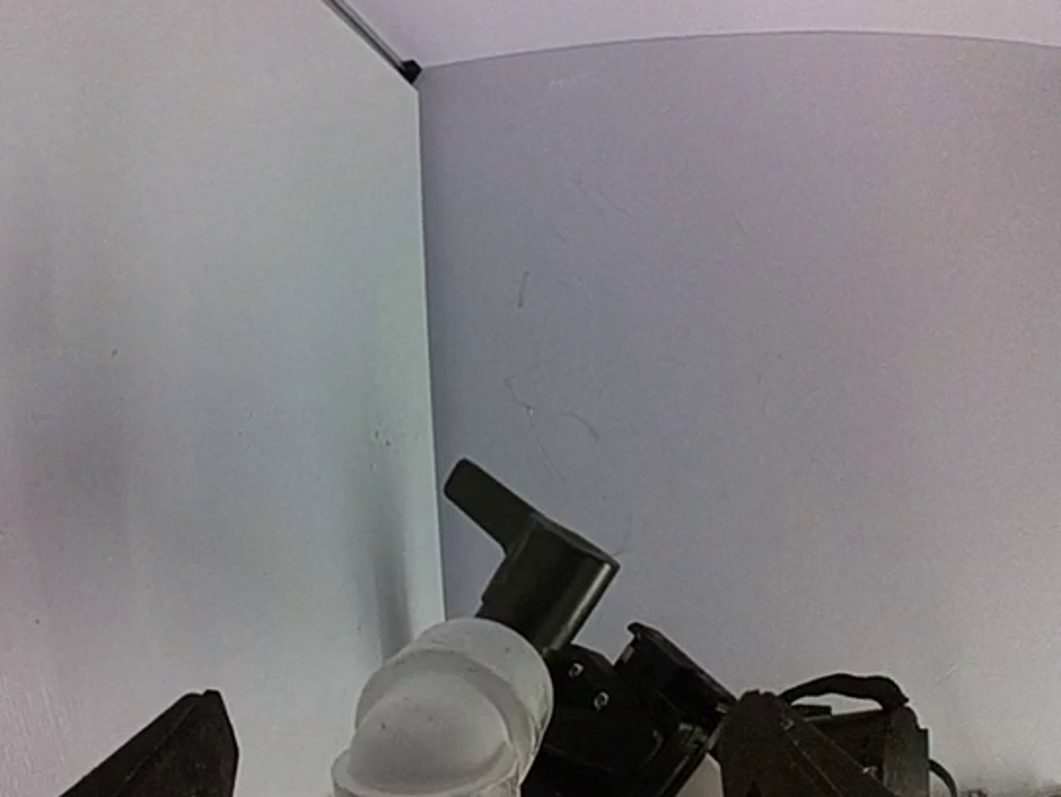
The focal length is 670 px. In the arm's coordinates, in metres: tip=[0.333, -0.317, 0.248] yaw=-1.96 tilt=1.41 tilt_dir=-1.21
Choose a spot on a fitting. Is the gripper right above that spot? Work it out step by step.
Fitting: pixel (445, 739)
Where the gripper would land: (421, 726)
Error right in the image ~ 0.004 m
Error up in the image ~ -0.003 m
Image right, in the arm's axes = (cos(yaw), sin(yaw)) = (cos(-1.96), sin(-1.96)) = (-0.379, -0.925)
Image up, in the arm's axes = (-sin(yaw), cos(yaw)) = (0.925, -0.379)
Move = error right * image right + error up * image up = 0.004 * (-0.379, -0.925) + (-0.003) * (0.925, -0.379) = (-0.004, -0.003) m
Target = tip + move = (0.333, -0.317) + (-0.004, -0.003) = (0.329, -0.320) m
Length of the move = sqrt((-0.004)**2 + (-0.003)**2) = 0.005 m
Lined up (within 0.02 m)? 0.005 < 0.02, so yes
